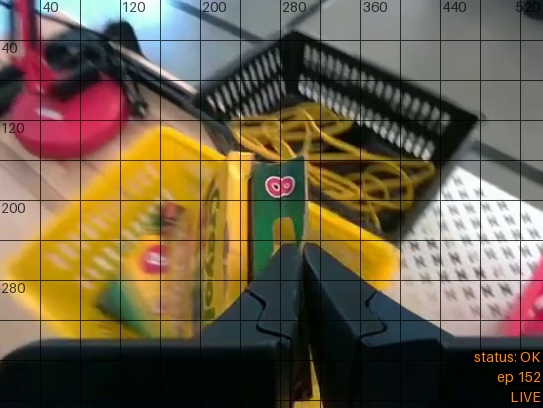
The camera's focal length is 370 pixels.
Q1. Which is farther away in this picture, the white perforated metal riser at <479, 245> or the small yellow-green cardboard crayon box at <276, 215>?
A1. The white perforated metal riser.

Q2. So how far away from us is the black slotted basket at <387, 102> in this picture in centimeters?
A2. 25.0 cm.

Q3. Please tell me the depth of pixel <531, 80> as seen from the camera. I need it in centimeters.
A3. 174.6 cm.

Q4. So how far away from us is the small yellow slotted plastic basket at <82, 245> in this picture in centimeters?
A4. 19.4 cm.

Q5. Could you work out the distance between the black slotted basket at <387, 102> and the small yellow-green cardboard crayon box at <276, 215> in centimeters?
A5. 17.4 cm.

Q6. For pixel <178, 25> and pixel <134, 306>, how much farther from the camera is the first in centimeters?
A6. 186.8 cm.

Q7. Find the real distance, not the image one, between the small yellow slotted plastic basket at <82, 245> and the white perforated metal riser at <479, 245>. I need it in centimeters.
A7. 23.5 cm.

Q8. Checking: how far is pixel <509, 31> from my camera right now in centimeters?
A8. 196.7 cm.

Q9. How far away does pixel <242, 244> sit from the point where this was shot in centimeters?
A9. 11.2 cm.

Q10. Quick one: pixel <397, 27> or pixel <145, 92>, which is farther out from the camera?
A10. Pixel <397, 27>.

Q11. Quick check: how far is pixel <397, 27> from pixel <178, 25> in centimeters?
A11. 121.5 cm.

